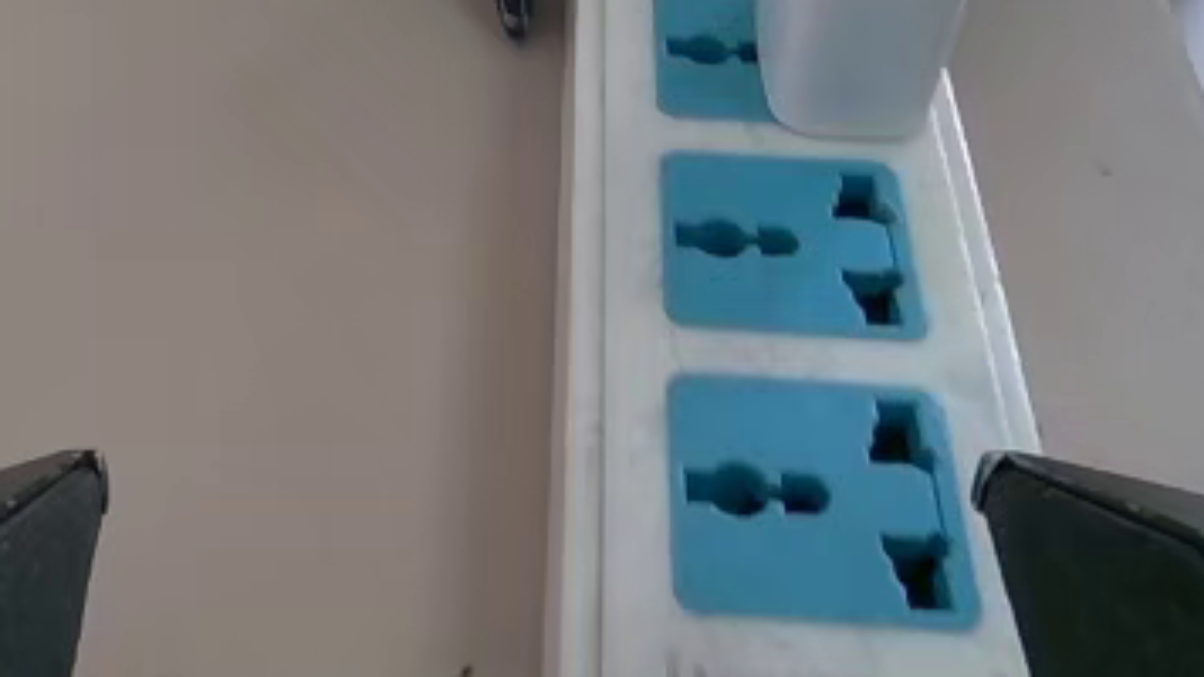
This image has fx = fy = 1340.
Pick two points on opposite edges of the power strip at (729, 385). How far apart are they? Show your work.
Real span: about 5.5 cm
Opposite edges: (561, 380), (1024, 395)
Span in the image = sqrt((1024 - 561)^2 + (395 - 380)^2) = 463 px
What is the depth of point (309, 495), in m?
0.200
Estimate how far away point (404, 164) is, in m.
0.243
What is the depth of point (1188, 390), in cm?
21.0
